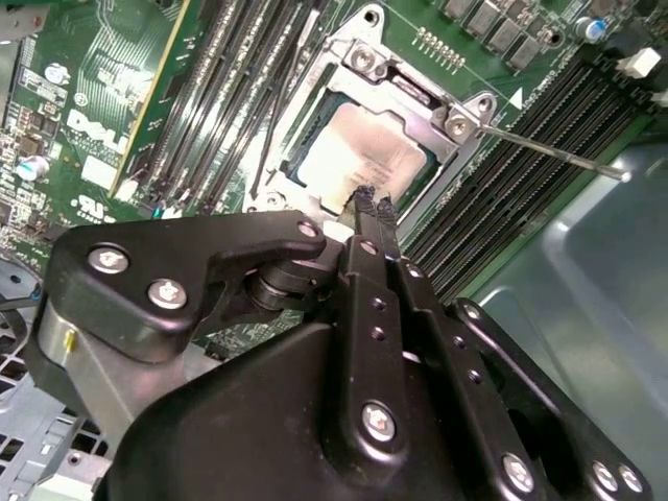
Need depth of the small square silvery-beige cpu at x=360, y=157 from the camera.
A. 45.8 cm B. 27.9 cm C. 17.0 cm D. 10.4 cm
C
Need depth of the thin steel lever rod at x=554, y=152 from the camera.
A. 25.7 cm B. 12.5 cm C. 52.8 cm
B
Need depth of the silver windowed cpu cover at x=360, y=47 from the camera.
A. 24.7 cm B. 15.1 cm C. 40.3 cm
B
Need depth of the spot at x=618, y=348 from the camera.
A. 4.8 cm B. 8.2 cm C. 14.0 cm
C
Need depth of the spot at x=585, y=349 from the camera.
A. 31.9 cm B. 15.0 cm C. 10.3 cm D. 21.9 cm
B
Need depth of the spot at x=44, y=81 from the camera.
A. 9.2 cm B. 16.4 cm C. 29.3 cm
B
